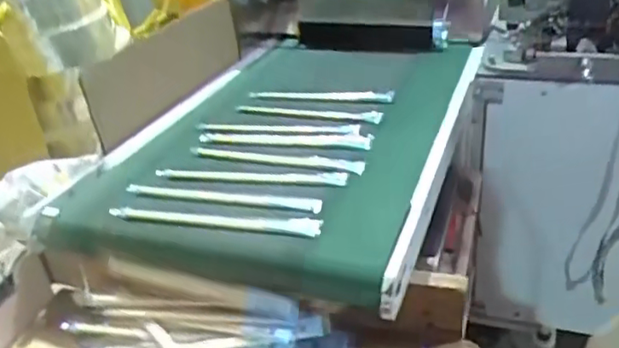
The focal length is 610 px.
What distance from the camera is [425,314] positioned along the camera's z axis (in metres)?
0.63

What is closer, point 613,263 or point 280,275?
point 280,275

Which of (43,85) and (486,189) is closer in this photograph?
(486,189)

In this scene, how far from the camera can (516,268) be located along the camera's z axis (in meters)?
1.09

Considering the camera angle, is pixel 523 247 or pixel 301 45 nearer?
pixel 523 247

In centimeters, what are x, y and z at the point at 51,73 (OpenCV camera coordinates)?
(-67.3, -26.1, 158.7)

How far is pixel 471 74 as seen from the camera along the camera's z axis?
1012 mm

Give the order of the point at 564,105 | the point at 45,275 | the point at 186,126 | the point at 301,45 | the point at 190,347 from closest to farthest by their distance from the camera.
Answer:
the point at 190,347 → the point at 45,275 → the point at 186,126 → the point at 564,105 → the point at 301,45

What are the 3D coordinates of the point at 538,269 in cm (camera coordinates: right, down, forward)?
(40.9, 17.0, 108.5)

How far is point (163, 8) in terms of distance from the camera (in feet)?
7.61

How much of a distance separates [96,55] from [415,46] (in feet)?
3.16

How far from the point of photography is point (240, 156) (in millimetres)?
772

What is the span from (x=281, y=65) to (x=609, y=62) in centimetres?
58.4

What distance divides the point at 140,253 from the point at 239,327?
0.450 feet

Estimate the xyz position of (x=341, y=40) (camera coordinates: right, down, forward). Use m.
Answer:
(0.059, -0.246, 1.120)

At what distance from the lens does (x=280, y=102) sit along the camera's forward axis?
2.957 ft

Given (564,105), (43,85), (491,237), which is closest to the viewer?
(564,105)

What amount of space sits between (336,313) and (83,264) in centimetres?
30.2

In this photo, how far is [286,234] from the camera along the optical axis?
61.2 cm

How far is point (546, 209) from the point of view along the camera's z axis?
40.50 inches

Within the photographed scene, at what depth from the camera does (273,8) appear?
3.884 feet

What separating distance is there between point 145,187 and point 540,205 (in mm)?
667

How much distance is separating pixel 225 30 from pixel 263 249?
0.57 metres
